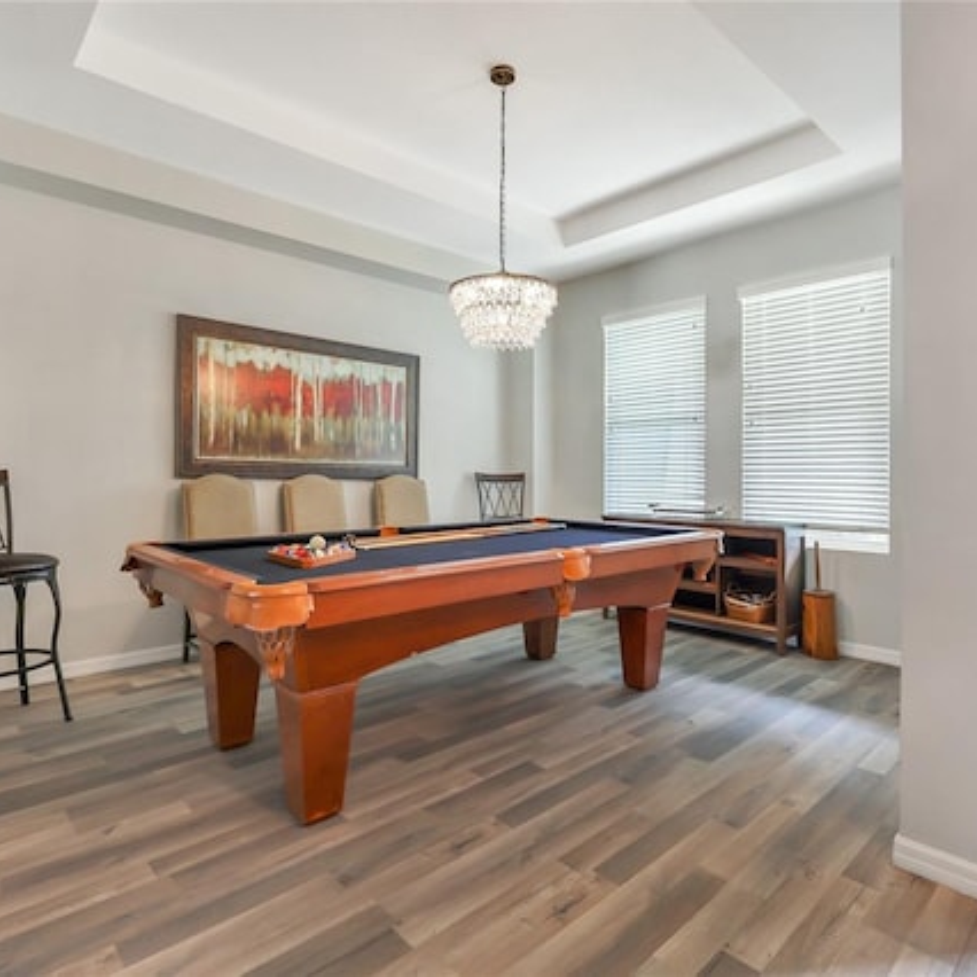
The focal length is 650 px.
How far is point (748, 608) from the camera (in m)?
4.309
